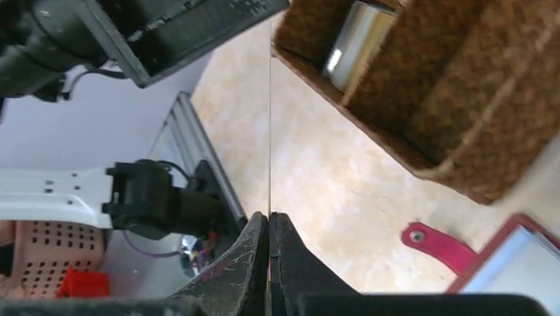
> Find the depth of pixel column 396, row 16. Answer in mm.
301 millimeters, roughly.
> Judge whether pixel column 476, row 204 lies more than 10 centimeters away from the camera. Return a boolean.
True
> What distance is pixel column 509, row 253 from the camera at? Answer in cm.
Its depth is about 27.2 centimeters.
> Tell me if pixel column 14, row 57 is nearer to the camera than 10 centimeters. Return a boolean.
False
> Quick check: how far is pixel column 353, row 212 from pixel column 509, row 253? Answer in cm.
About 14.9 centimeters.
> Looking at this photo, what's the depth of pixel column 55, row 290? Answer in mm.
Roughly 887 millimeters.
